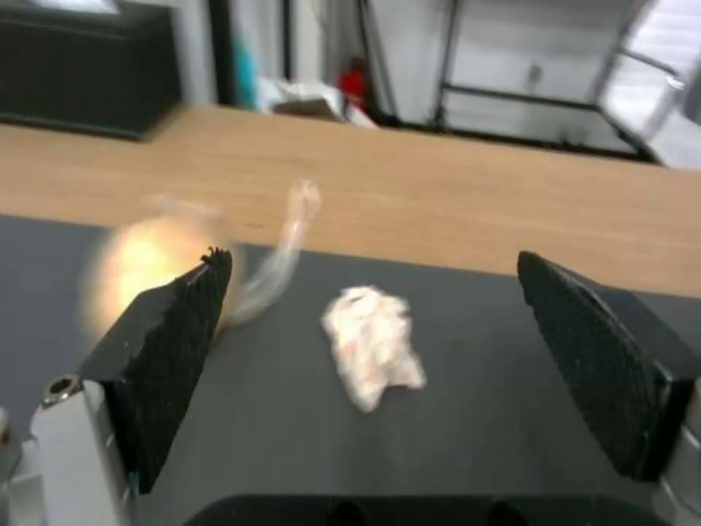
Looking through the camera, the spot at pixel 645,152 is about 1.57 m away.
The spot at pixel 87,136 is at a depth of 0.41 m.
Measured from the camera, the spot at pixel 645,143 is 1.57 m away.
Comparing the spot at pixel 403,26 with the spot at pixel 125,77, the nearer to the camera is the spot at pixel 125,77.
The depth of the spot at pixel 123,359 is 0.07 m.
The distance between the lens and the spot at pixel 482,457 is 0.19 m.
